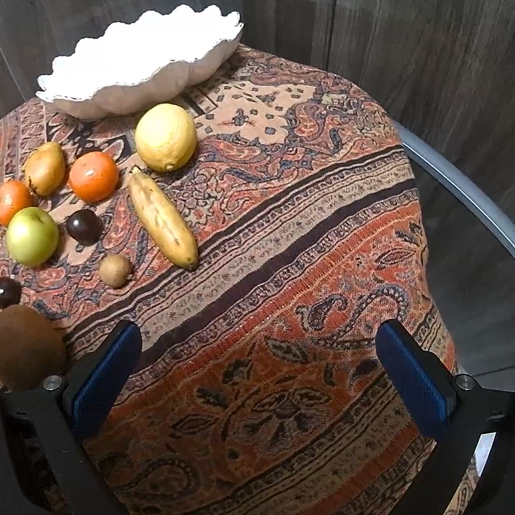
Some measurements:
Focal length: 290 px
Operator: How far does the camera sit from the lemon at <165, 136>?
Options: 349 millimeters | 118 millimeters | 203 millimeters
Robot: 203 millimeters
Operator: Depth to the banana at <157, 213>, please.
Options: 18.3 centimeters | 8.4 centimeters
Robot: 18.3 centimeters
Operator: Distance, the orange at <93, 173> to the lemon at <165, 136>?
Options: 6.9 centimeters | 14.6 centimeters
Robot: 6.9 centimeters
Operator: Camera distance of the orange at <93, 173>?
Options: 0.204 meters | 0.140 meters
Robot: 0.204 meters
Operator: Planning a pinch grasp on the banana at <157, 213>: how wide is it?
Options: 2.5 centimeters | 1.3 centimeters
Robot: 2.5 centimeters
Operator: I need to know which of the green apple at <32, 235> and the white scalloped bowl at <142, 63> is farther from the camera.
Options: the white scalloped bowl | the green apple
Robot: the white scalloped bowl
